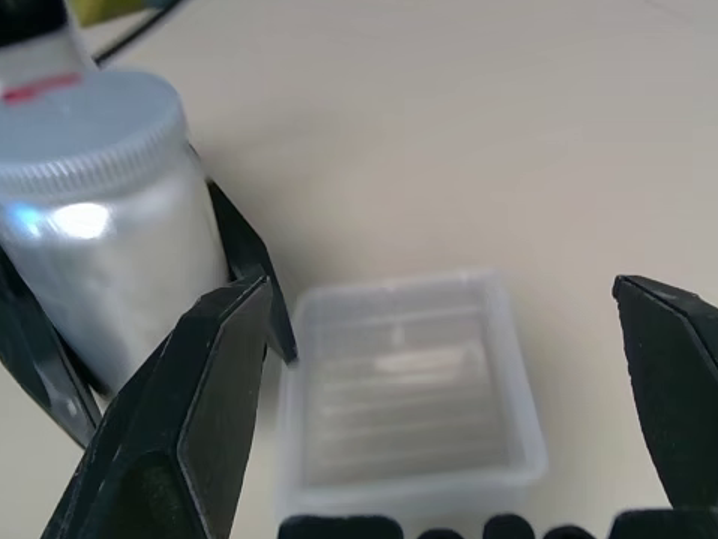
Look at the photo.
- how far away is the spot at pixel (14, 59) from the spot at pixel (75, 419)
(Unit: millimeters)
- 106 mm
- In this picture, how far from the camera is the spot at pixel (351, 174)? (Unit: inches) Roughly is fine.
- 17 in
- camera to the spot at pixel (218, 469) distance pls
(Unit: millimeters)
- 88 mm
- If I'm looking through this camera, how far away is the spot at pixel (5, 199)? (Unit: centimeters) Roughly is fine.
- 14 cm
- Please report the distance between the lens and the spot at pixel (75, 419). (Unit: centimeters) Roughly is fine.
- 16 cm
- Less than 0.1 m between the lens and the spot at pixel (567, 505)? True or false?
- False
